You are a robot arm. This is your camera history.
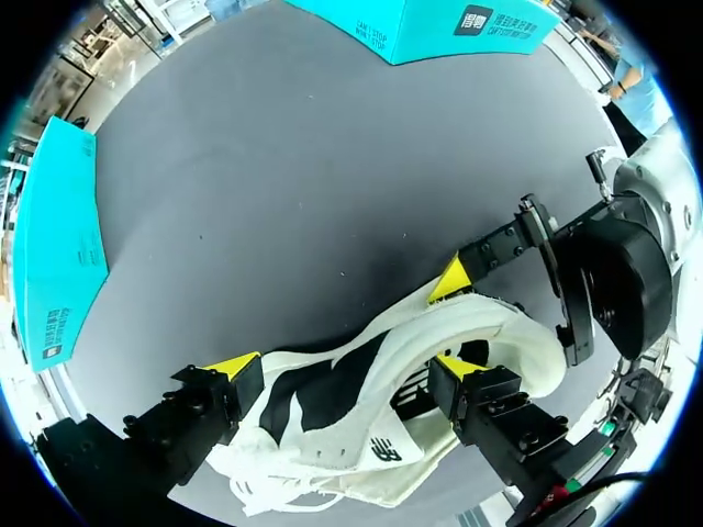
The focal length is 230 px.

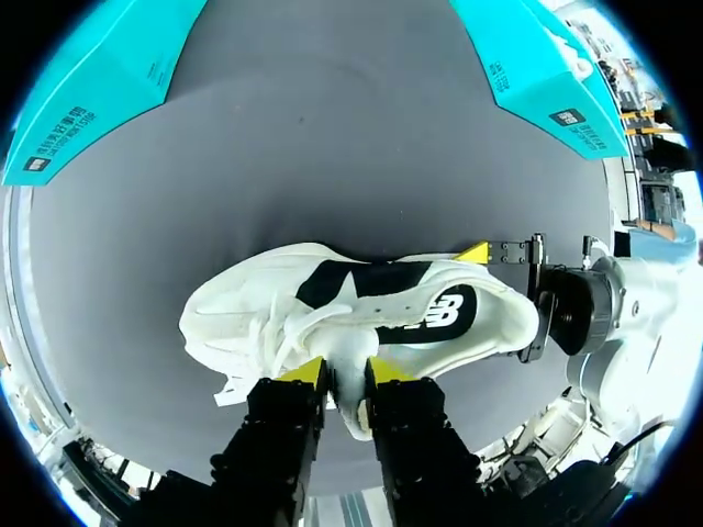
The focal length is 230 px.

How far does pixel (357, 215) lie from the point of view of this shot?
It's about 21 centimetres away.
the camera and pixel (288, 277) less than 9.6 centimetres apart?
Nope.
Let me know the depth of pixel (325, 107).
About 18 centimetres from the camera.
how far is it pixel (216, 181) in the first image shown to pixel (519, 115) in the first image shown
Straight line: 35 centimetres.
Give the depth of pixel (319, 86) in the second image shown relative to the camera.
Roughly 18 centimetres.
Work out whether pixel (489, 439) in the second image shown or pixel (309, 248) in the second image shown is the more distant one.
Pixel (489, 439) in the second image shown is farther.
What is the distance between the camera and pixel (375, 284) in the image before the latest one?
Close to 18 centimetres.
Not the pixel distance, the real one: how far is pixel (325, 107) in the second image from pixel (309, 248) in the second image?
Roughly 14 centimetres.
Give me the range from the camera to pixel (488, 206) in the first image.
It's about 18 centimetres away.
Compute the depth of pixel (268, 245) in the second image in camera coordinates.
I'd say 20 centimetres.
